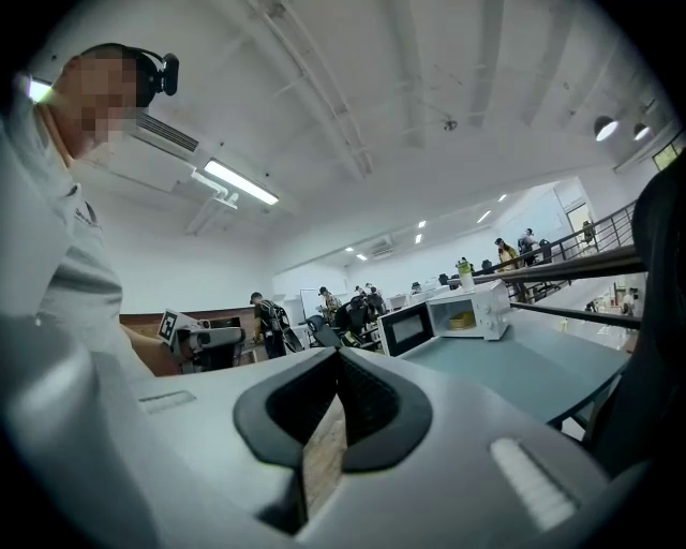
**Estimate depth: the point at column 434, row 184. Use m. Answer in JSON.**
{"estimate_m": 2.678}

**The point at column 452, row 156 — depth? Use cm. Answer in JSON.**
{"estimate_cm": 250.8}

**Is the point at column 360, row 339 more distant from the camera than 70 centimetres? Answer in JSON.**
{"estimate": true}

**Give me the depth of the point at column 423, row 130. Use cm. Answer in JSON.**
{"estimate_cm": 231.2}

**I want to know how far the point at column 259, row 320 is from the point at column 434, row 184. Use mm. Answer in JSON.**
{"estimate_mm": 3984}

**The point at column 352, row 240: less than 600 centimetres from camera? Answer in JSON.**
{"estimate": true}

